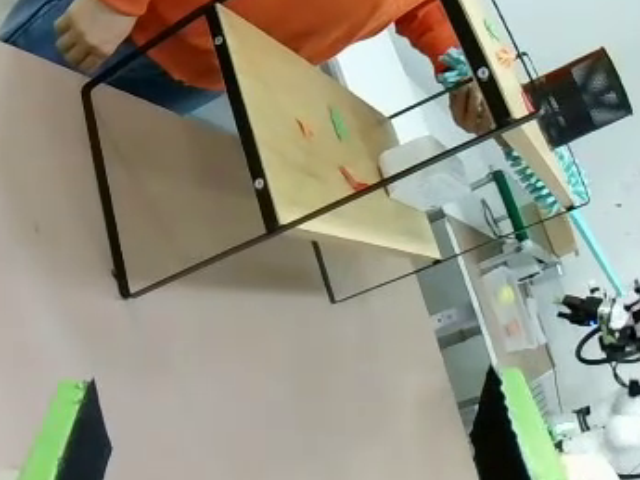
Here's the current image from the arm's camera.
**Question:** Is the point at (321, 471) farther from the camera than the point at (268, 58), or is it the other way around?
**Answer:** the point at (321, 471)

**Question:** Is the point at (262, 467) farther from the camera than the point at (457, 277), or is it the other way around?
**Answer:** the point at (457, 277)

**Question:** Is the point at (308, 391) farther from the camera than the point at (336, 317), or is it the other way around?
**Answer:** the point at (336, 317)

